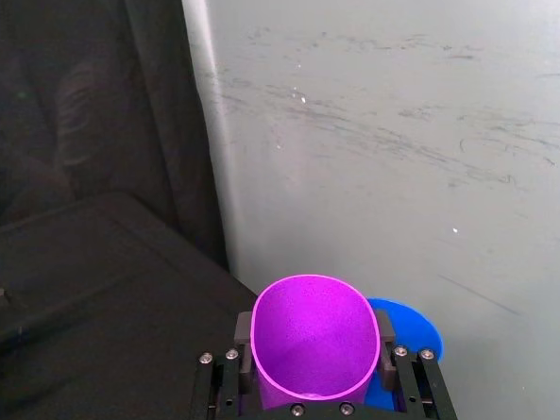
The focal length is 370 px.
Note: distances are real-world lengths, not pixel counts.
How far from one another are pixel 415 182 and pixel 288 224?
0.38 m

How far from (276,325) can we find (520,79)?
402 mm

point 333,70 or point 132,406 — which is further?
point 333,70

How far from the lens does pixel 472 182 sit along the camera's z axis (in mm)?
486

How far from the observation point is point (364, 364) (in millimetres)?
159

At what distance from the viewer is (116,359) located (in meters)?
0.43

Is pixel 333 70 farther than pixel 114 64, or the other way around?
pixel 114 64

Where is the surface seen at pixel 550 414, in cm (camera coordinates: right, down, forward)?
(38.5, 29.3, 52.4)

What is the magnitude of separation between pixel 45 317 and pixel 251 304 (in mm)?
271

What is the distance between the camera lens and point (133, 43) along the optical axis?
0.72 m

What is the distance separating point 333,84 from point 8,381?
23.18 inches

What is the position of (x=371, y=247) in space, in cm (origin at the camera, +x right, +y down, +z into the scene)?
(16.9, 7.0, 68.5)

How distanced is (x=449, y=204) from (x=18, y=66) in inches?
29.40

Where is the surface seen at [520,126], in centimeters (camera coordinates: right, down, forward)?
(27.5, -9.6, 41.6)

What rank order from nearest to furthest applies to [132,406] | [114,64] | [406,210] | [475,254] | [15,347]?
[132,406], [15,347], [475,254], [406,210], [114,64]

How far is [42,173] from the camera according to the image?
0.73 m

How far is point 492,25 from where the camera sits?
1.318ft

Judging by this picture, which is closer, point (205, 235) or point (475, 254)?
point (475, 254)

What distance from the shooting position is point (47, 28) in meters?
0.64

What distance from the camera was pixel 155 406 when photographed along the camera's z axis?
1.226 ft

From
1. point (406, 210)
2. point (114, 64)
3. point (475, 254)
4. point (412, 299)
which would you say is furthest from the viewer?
point (114, 64)

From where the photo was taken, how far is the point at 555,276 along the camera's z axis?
446 millimetres

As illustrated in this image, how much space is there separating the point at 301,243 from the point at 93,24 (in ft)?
1.97
